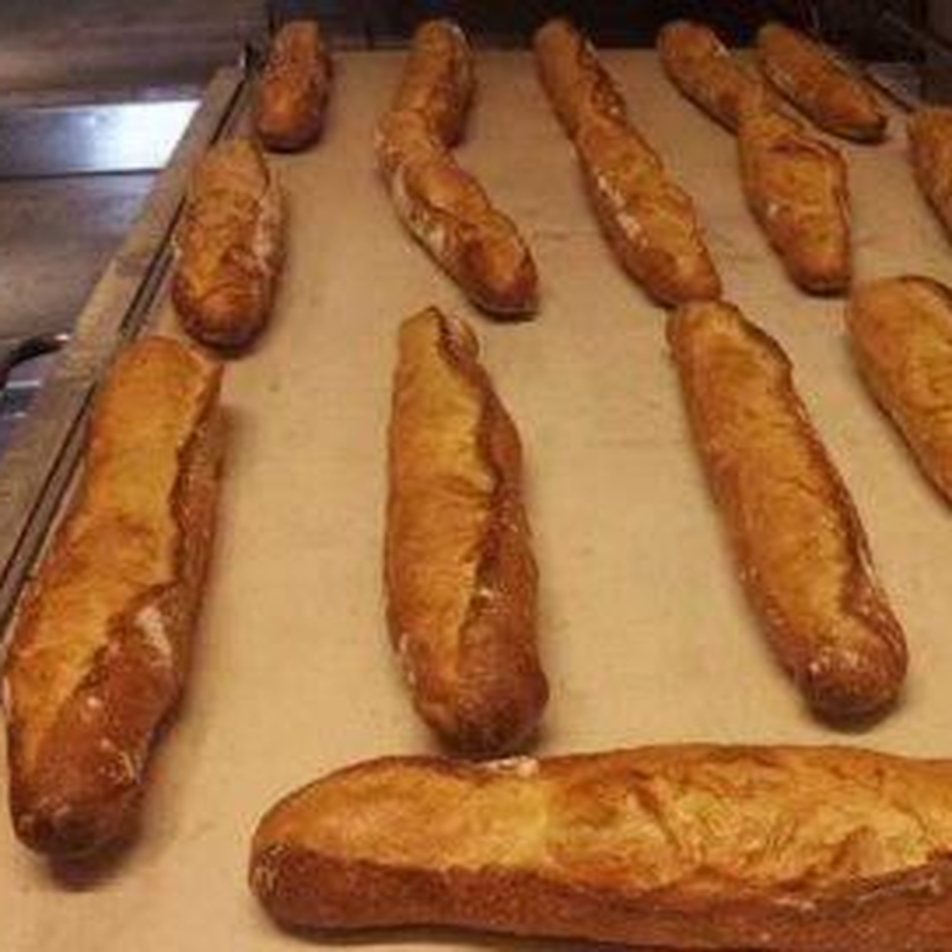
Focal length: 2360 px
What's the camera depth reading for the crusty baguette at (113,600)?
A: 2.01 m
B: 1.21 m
B
